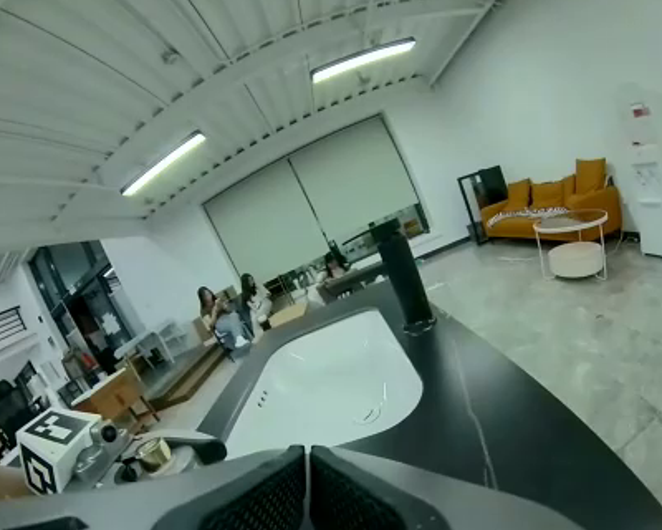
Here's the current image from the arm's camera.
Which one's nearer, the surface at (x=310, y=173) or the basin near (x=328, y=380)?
the basin near (x=328, y=380)

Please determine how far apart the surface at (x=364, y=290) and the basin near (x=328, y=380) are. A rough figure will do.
around 0.4 meters

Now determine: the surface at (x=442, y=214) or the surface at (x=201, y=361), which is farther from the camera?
the surface at (x=442, y=214)

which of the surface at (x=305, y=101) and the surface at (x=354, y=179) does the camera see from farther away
the surface at (x=354, y=179)

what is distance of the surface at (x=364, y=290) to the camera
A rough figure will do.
around 0.8 meters

